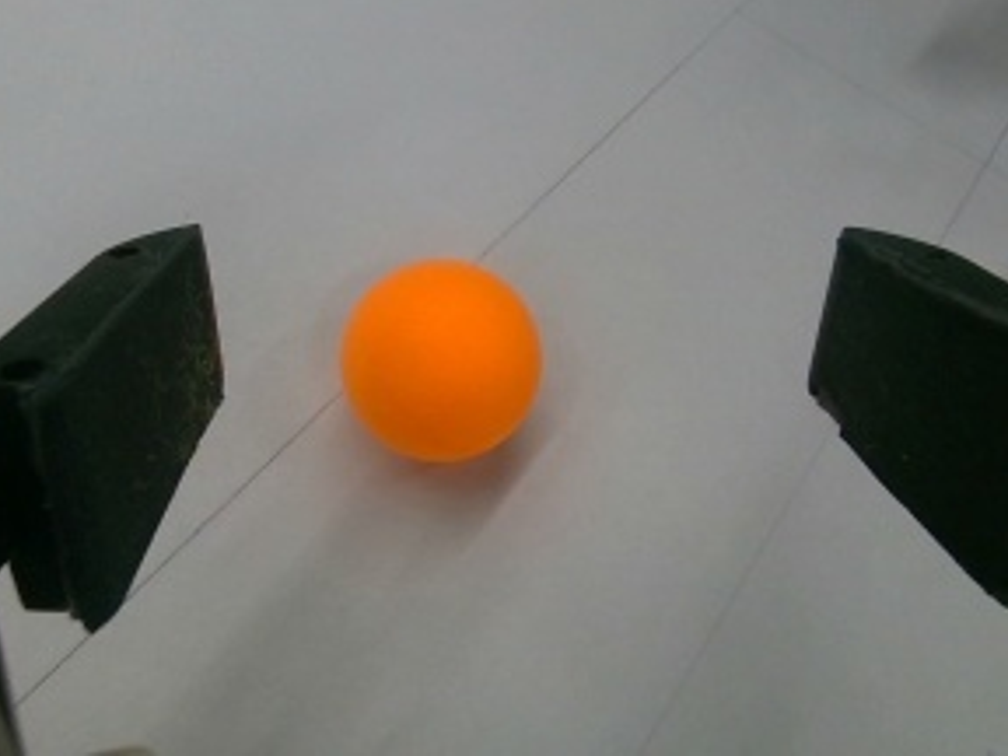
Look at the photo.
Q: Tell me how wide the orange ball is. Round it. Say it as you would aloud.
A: four centimetres
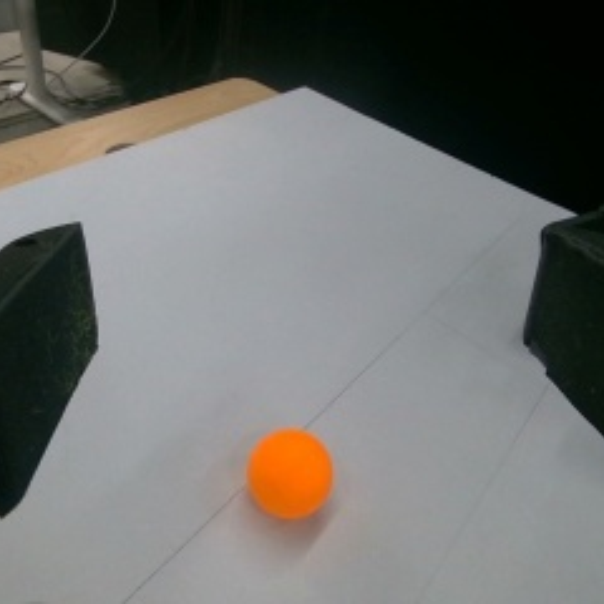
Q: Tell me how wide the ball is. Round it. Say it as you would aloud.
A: four centimetres
